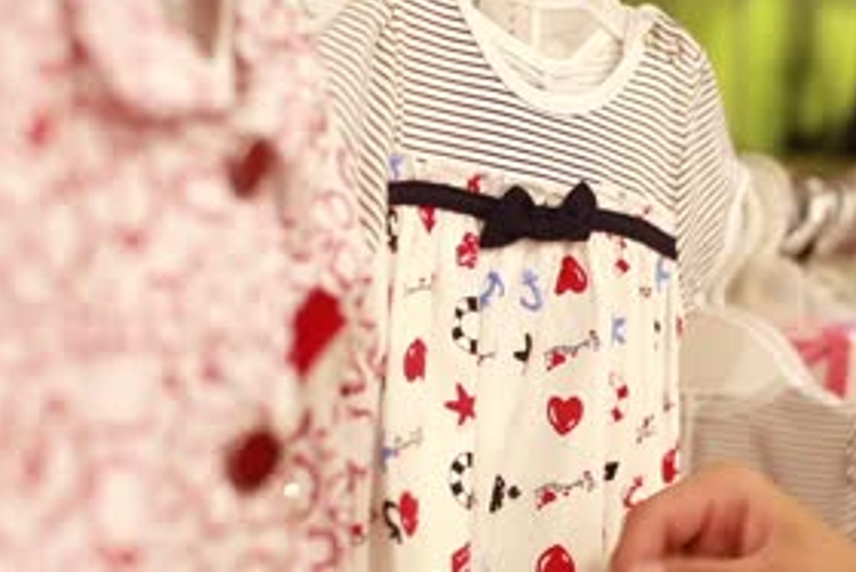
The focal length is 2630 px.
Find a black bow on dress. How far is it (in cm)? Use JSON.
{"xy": [539, 218], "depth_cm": 171.1}
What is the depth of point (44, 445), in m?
1.40
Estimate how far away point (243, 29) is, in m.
1.47
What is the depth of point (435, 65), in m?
1.69
